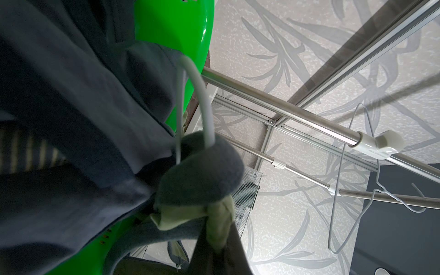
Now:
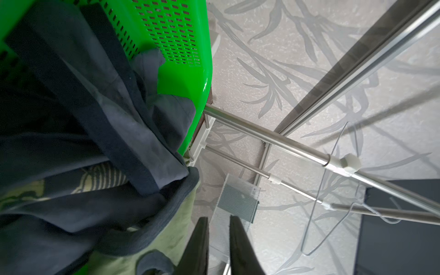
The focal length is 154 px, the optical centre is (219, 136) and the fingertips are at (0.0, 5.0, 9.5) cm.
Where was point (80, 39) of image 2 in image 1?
out of view
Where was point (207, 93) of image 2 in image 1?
[205, 47]
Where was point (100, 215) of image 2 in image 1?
out of view
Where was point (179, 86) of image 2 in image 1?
[167, 34]
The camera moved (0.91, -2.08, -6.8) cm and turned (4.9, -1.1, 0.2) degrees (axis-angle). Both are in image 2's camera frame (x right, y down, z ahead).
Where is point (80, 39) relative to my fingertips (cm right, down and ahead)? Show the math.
In image 1: out of view, so can't triangulate
Estimated depth ≈ 12.5 cm
Right of the camera ≈ -11.3 cm
Down from the camera ≈ -7.4 cm
From the fingertips = (right, down, depth) − fingertips = (-11.3, -7.4, 12.5) − (0.0, 5.0, 9.5) = (-11.3, -12.4, 3.0) cm
Would closing now pinch that exact spot? no
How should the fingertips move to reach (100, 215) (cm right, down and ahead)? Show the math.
In image 1: out of view, so can't triangulate
Estimated depth ≈ 12.3 cm
Right of the camera ≈ -9.5 cm
Down from the camera ≈ 5.9 cm
From the fingertips = (right, down, depth) − fingertips = (-9.5, 5.9, 12.3) − (0.0, 5.0, 9.5) = (-9.5, 0.9, 2.8) cm
Would closing now pinch that exact spot? no
